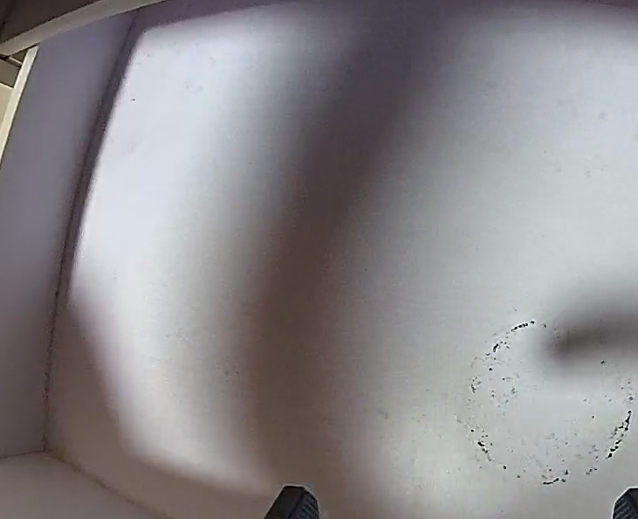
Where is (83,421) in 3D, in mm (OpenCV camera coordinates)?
(-159, 95, 314)

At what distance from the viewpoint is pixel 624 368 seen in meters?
0.17

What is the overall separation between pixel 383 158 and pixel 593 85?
0.314 ft

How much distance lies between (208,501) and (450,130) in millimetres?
218

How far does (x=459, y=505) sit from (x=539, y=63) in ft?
0.63

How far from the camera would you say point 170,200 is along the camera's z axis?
295mm

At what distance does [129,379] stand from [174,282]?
6.5cm

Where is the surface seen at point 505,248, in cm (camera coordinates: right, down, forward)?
(7.3, -0.5, 20.2)

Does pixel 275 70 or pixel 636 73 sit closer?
pixel 636 73

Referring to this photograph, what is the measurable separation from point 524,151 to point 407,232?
6.0cm

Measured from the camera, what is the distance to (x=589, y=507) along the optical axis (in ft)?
0.56

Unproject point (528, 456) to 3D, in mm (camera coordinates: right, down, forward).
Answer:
(80, 77, 186)

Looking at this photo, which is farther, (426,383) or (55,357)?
(55,357)

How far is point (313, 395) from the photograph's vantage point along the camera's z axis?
0.773 feet

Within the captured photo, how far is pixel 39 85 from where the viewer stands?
297mm

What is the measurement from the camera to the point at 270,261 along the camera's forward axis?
25.5 cm

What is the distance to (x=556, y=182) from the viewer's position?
7.66 inches

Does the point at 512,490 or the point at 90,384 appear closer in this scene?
the point at 512,490

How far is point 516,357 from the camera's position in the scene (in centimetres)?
19.4

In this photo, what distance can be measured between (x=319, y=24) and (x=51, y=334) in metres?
0.26

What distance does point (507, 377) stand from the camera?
19.5 centimetres
